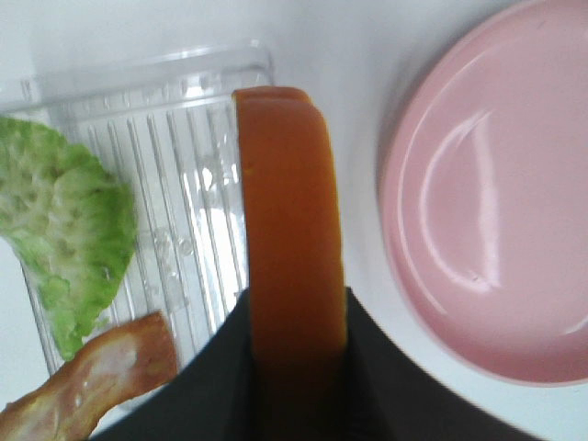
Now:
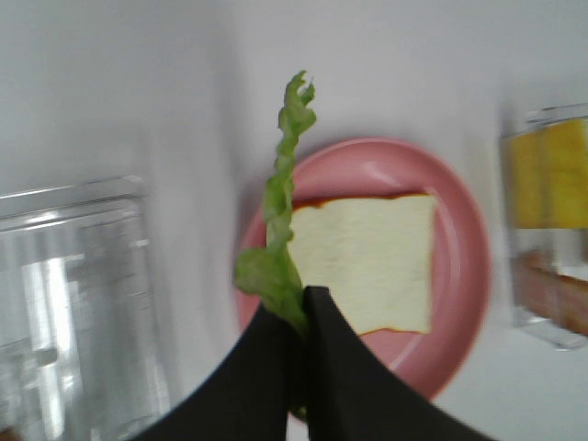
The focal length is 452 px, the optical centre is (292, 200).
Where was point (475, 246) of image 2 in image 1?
out of view
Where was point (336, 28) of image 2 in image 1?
out of view
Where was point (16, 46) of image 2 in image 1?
out of view
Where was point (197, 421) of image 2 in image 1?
on the gripper
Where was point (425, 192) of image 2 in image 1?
out of view
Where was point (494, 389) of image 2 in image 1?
out of view
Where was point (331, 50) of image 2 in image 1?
out of view
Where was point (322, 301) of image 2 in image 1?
on the gripper
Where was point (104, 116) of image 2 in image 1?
out of view
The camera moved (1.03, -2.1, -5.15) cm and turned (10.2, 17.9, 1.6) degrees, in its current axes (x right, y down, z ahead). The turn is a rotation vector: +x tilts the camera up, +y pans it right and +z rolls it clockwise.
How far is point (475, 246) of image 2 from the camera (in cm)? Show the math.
In image 1: out of view, so can't triangulate
Depth: about 36.4 cm
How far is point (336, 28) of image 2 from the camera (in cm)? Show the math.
In image 1: out of view, so can't triangulate
Depth: about 35.3 cm
